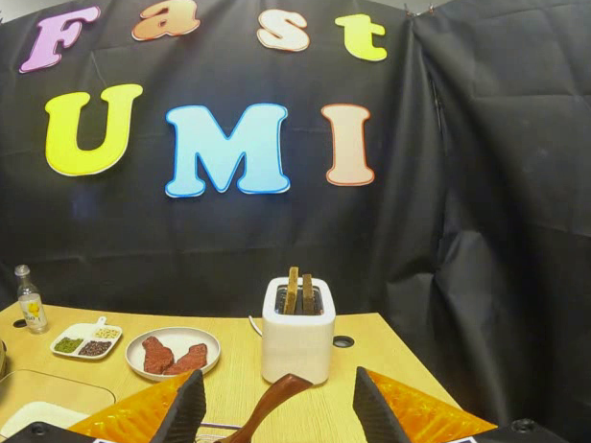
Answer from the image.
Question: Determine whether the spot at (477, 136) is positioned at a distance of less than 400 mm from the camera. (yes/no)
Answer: No.

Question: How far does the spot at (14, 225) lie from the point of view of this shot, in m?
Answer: Approximately 0.682 m.

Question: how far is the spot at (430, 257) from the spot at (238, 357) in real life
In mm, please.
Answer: Around 741 mm.

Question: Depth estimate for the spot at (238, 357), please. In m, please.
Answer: 0.564 m or so.

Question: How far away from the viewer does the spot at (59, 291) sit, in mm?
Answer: Roughly 758 mm from the viewpoint.

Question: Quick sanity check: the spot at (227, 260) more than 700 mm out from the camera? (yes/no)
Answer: Yes.

